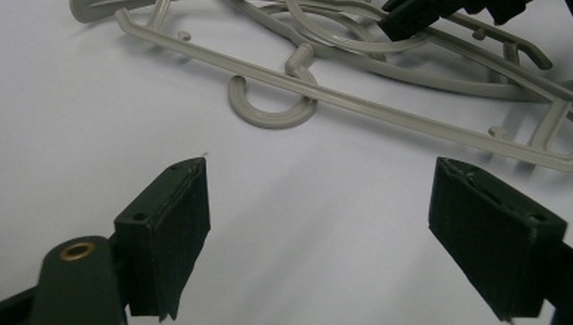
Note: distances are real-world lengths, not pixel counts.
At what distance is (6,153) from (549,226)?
258mm

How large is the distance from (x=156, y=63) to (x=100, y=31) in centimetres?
6.2

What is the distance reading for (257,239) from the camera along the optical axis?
177mm

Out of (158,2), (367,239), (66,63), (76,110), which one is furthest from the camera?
(158,2)

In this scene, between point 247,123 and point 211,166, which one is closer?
point 211,166

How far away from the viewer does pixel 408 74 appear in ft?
0.797

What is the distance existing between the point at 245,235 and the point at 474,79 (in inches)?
8.70

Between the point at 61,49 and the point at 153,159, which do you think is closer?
the point at 153,159

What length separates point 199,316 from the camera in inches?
6.08

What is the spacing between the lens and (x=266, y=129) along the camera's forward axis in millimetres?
217

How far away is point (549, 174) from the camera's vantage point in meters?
0.214

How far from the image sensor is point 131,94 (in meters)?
0.225

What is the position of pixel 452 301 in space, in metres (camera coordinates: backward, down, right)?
(-0.166, 0.072, 0.085)

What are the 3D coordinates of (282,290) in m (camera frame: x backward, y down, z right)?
(-0.164, 0.065, -0.002)

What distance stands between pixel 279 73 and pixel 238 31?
2.92 inches

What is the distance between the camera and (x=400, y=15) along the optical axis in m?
0.237

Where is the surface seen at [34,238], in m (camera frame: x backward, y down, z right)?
(-0.168, 0.040, -0.133)

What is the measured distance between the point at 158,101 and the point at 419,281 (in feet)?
0.652

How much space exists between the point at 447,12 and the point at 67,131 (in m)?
0.266

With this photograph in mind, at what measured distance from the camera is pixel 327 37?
0.251 meters

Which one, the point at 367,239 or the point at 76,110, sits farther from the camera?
the point at 76,110

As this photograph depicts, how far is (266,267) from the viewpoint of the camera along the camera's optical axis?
6.66 inches

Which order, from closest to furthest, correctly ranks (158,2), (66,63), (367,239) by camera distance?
(367,239) → (66,63) → (158,2)
